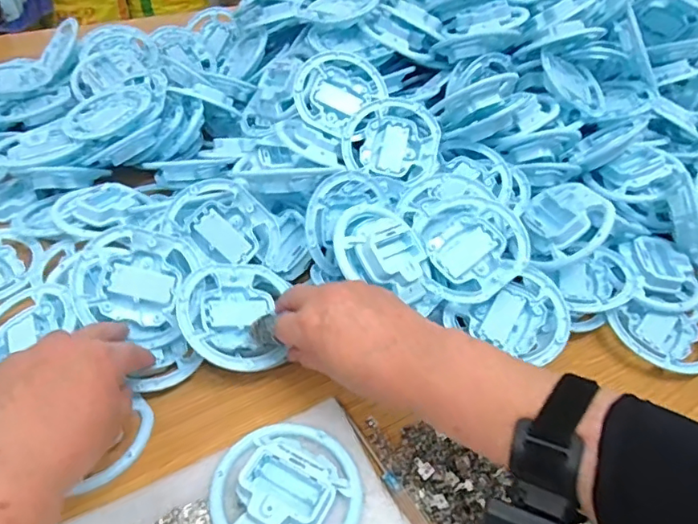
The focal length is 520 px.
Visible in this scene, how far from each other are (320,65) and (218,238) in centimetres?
24.7

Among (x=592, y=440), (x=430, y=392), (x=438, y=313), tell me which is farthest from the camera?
(x=438, y=313)

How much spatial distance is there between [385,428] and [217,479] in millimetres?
137

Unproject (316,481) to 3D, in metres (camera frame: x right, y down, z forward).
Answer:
(-0.023, 0.151, 0.361)

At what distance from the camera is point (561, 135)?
62.0 cm

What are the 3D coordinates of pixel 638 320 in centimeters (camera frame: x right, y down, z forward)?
(28.8, 5.8, 53.5)

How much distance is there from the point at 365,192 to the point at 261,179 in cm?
10.5

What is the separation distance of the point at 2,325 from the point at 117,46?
499 millimetres

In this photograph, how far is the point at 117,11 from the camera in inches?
96.09

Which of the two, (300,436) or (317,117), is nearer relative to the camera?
(300,436)

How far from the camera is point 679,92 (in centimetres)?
76.6

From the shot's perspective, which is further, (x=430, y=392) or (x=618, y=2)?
(x=618, y=2)

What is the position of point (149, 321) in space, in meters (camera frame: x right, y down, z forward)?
(-0.174, 0.052, 0.451)

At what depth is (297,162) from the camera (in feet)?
1.907

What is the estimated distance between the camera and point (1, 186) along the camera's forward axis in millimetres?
603

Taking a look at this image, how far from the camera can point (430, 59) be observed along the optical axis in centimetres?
67.6

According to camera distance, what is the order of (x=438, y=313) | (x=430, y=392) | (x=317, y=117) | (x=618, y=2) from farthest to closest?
(x=618, y=2), (x=317, y=117), (x=438, y=313), (x=430, y=392)

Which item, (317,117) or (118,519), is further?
(317,117)

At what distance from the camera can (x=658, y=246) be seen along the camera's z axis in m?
0.572

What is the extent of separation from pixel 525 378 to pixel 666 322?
0.305 meters

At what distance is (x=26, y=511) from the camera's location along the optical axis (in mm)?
238

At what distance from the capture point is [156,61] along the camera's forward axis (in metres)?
0.753

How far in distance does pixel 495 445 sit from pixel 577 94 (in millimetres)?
503
